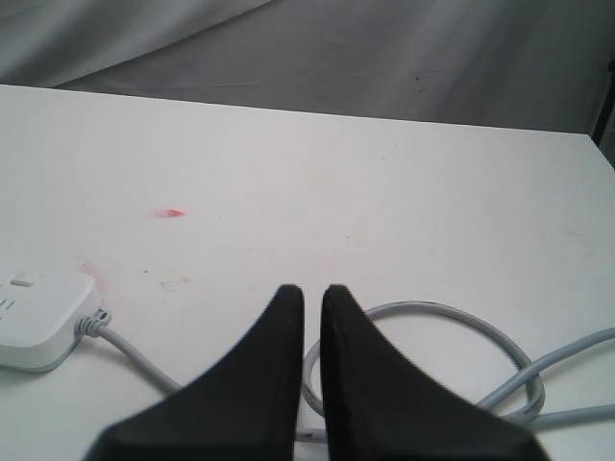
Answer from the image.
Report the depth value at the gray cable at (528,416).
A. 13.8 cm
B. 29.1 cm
B
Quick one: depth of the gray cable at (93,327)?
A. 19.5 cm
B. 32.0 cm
B
